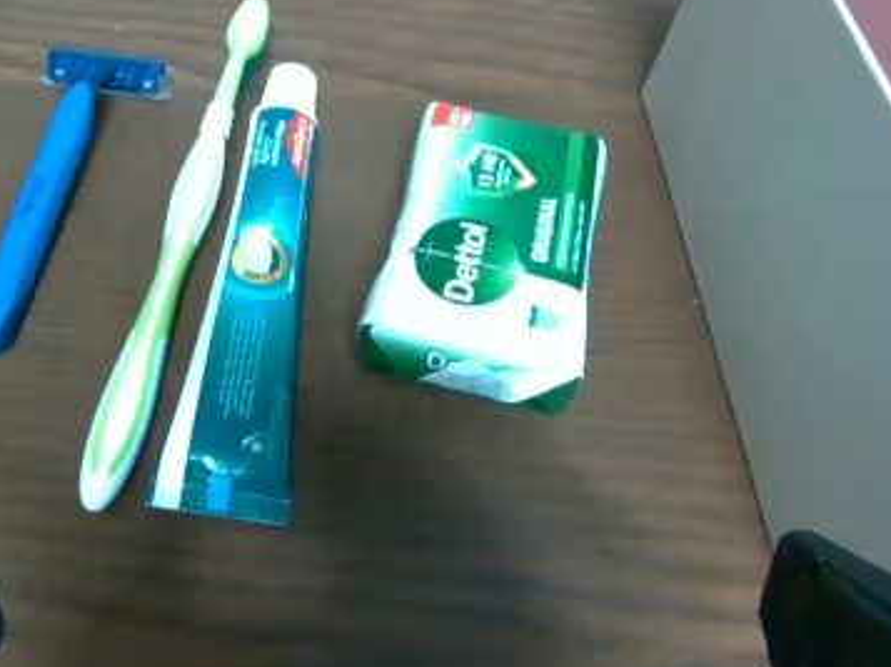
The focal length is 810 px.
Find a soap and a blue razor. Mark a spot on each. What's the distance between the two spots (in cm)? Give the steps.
Soap: pixel (472, 318), depth ≈ 20.3 cm
Blue razor: pixel (91, 73), depth ≈ 27.4 cm
Difference across the image ≈ 14.4 cm
Depth difference = 27.4 - 20.3 = 7.1 cm
Total distance = sqrt(difference across the image^2 + depth difference^2) = sqrt(14.4^2 + 7.1^2) = 16.1 cm
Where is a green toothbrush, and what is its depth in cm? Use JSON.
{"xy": [123, 413], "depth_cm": 20.4}
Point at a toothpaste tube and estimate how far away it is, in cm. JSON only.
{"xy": [223, 455], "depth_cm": 19.9}
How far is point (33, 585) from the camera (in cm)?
18.8
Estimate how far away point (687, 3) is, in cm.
25.6
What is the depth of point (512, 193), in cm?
22.5
